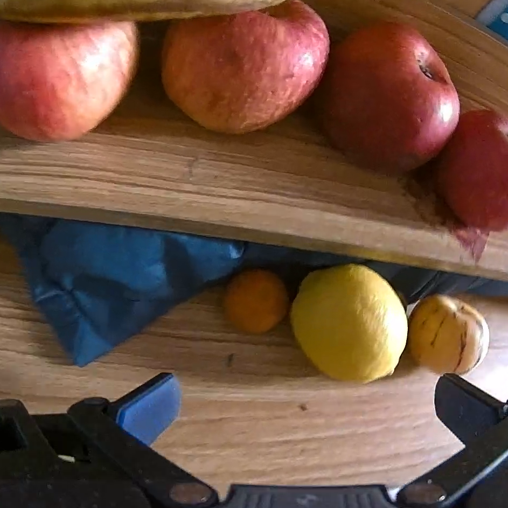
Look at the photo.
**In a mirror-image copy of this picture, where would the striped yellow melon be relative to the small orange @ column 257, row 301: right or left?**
Left.

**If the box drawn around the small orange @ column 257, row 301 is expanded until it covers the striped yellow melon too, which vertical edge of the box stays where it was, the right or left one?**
Left.

